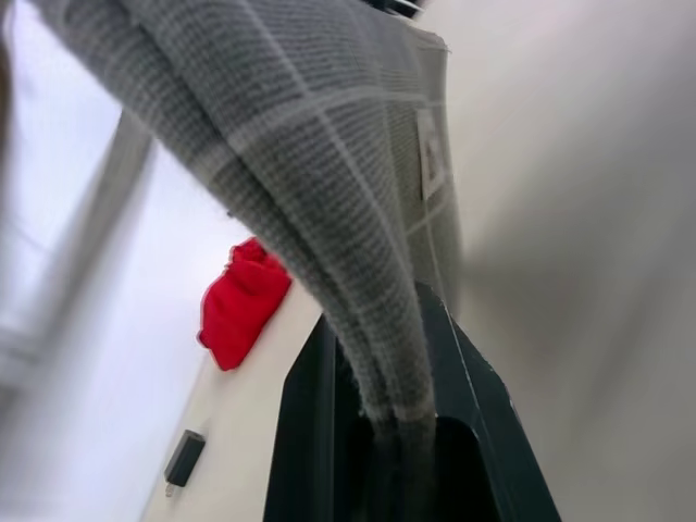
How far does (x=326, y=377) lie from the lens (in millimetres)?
64

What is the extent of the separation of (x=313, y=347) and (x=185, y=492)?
1.723 ft

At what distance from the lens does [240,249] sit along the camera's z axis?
545mm

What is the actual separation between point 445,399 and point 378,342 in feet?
0.041

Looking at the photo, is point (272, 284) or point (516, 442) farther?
point (272, 284)

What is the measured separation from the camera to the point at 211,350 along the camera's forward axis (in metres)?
0.535

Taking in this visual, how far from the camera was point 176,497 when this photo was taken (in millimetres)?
510

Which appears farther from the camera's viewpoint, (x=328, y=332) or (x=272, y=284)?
(x=272, y=284)

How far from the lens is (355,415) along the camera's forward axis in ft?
0.197

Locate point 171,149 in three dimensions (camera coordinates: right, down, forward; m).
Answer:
(-0.024, -0.015, 0.057)

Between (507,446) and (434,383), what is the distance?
1.2 centimetres

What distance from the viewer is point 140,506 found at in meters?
0.580

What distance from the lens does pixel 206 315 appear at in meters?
0.532

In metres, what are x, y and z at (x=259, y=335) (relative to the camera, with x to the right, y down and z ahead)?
(-0.107, 0.088, 0.522)

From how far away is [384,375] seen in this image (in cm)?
6.0

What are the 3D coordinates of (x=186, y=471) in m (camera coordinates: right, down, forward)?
(-0.189, 0.246, 0.501)

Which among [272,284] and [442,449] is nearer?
[442,449]

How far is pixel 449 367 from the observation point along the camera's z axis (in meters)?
0.065

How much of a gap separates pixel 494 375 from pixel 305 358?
3.0cm
